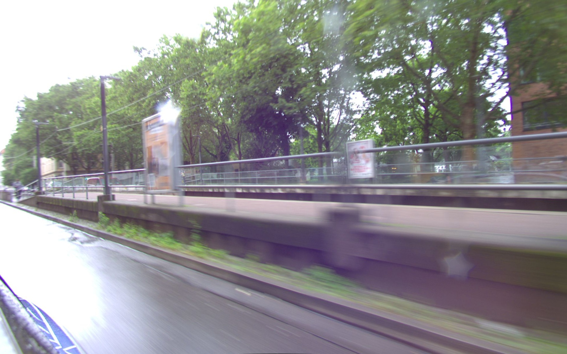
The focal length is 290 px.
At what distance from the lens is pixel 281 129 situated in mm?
22664

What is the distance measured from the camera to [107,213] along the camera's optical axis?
898 centimetres

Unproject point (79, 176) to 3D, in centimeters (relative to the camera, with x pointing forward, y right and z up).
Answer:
(7665, -5199, -13)

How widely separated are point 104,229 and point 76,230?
2.46m

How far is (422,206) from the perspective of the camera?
11693 millimetres

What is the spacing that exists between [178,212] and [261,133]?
20393mm

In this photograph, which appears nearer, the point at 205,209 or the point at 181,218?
the point at 181,218

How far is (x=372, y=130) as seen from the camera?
35512mm

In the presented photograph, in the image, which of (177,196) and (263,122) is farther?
(263,122)

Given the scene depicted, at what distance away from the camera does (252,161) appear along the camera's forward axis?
36882mm

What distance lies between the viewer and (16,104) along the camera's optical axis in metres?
59.9

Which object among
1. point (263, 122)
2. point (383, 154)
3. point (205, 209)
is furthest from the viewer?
point (263, 122)

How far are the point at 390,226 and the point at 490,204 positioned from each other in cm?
845

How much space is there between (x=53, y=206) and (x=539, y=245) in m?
16.7

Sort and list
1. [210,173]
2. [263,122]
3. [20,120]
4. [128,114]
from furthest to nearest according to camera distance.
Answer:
[20,120] > [128,114] > [263,122] > [210,173]

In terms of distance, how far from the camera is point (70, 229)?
10.5 metres

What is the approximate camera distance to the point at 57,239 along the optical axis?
9510mm

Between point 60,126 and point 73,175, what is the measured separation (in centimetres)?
2104

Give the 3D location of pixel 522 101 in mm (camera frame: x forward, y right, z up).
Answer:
(22475, 18599, 5523)

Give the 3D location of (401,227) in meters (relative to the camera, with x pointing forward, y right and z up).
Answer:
(3.77, 1.57, -0.64)

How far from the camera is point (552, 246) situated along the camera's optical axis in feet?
8.78

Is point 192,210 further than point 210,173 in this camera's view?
Yes

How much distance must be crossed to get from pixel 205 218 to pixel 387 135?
27726mm
